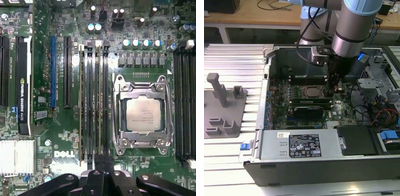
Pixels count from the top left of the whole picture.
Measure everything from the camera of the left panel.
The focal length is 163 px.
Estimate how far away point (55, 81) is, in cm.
21.1
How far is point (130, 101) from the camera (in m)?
0.204
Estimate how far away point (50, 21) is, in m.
0.195
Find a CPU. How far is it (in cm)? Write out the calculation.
Pixel: (143, 115)
Endpoints: (143, 95), (143, 131)
Span in the image = 131 - 95 = 36 px
Actual span ≈ 4.5 cm
Depth = focal length · actual span / span in the image = 163 · 4.5 / 36 = 20.4 cm
